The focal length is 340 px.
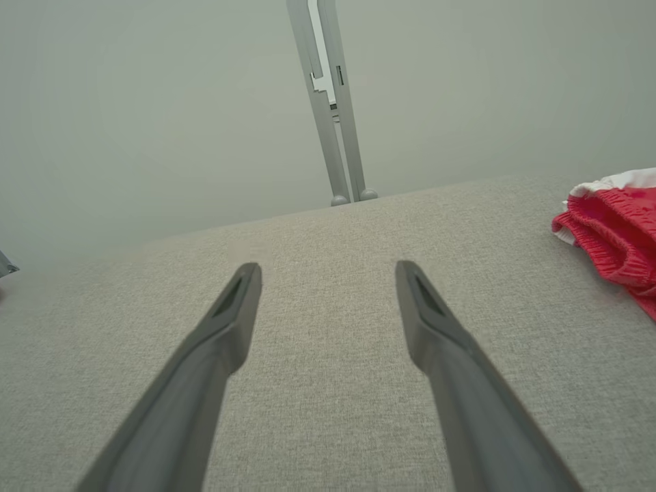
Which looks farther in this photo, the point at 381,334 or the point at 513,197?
the point at 513,197

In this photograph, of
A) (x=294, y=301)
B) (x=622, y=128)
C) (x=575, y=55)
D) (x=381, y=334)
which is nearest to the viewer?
(x=381, y=334)

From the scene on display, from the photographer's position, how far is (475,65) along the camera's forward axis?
2.076ft

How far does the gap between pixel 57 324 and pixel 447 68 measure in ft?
2.395

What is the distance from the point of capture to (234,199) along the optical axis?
0.803 metres

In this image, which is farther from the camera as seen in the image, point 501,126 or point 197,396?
point 501,126

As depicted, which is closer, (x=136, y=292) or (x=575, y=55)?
(x=136, y=292)

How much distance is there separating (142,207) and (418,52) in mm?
711

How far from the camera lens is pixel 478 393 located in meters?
0.067

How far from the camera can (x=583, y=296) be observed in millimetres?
241

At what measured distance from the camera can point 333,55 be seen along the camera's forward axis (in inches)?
24.95

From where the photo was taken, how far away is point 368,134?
2.342 feet

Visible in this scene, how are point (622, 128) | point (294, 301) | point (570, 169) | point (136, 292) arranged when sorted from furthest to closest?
1. point (622, 128)
2. point (570, 169)
3. point (136, 292)
4. point (294, 301)

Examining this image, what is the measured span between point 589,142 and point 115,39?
975mm

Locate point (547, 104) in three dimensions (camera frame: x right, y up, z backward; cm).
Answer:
(43.1, 27.7, -66.4)

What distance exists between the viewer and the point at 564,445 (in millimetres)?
171

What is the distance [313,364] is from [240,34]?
24.81 inches

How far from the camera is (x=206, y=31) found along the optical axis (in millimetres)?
615

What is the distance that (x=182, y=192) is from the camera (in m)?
0.794

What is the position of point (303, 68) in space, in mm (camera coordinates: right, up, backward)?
(-47, 343, -645)

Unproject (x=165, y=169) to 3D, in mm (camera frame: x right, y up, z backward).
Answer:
(-378, 177, -763)

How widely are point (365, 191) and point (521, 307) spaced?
56.9cm

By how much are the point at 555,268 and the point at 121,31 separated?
0.797 metres
